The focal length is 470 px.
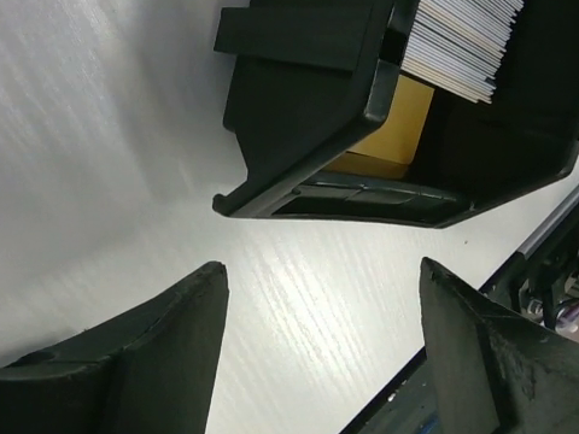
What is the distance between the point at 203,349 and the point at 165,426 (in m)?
0.028

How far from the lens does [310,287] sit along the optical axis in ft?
0.739

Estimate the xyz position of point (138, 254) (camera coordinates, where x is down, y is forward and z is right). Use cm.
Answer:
(1.3, 16.9, -5.3)

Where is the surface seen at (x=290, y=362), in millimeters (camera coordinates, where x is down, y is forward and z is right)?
(72, 234, 1)

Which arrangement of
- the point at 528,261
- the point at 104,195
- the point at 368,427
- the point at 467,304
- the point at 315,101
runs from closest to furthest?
the point at 467,304 → the point at 315,101 → the point at 104,195 → the point at 368,427 → the point at 528,261

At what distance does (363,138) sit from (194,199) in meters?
0.082

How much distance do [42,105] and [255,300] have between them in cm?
11.3

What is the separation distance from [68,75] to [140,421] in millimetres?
101

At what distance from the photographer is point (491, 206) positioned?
0.198m

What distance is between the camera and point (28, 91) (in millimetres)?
133

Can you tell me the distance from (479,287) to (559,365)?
28.0cm

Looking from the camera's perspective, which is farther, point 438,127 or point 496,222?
point 496,222

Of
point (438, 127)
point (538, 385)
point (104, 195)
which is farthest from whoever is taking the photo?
point (438, 127)

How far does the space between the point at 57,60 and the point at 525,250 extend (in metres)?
0.332

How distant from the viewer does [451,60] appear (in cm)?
16.3

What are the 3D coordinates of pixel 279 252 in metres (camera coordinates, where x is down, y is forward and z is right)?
(0.015, 0.207, -0.004)

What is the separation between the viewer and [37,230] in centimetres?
14.7

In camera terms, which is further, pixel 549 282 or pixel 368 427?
pixel 549 282

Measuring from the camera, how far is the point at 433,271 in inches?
5.04

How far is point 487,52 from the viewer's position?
174 mm

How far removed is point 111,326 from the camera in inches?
3.72

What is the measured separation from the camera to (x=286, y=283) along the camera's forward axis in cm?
21.5

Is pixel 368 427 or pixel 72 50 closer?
pixel 72 50
